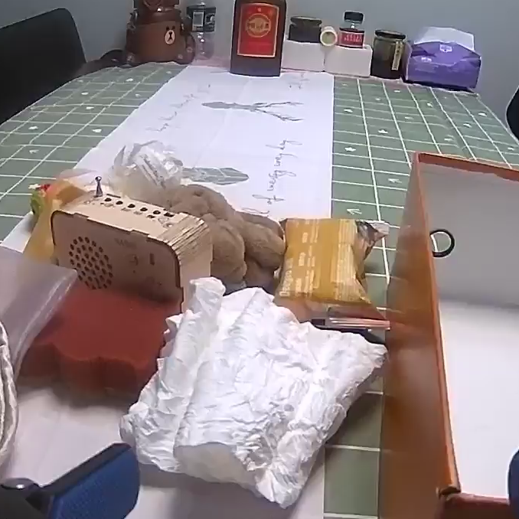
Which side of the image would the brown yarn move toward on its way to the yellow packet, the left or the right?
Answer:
right
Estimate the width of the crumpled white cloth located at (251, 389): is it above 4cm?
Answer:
yes
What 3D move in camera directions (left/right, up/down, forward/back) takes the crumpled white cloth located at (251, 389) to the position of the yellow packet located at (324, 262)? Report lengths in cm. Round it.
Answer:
right 4cm, up 7cm and forward 12cm
